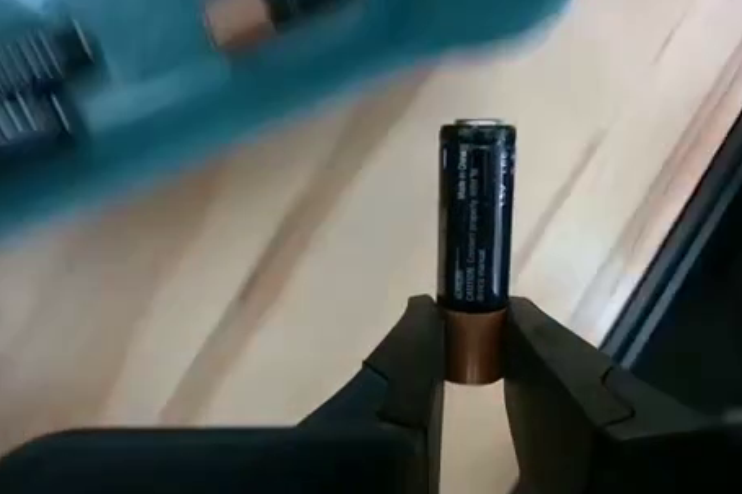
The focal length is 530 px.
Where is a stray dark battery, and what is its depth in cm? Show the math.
Location: (477, 141)
Edge pixels: (470, 383), (478, 119)
Size in the image = √((478 − 470)² + (383 − 119)²) = 264 px
Real size ≈ 4.7 cm
Depth = focal length × real size / size in the image = 530 × 4.7 / 264 = 9.4 cm
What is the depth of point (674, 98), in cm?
21.2
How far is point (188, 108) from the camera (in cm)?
15.1
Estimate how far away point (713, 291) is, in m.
0.243
